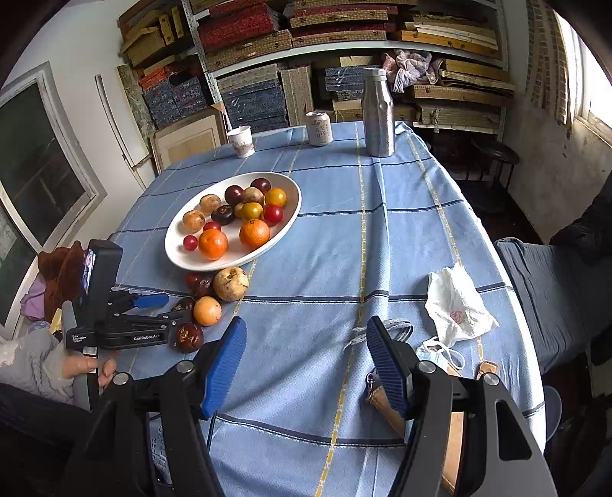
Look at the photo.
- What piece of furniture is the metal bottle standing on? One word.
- Table
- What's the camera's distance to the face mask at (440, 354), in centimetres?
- 18.0 cm.
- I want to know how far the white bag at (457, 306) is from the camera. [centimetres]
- 22.7 cm.
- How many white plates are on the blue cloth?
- There is one white plate.
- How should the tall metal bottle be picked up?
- Grip its body firmly, keeping it upright.
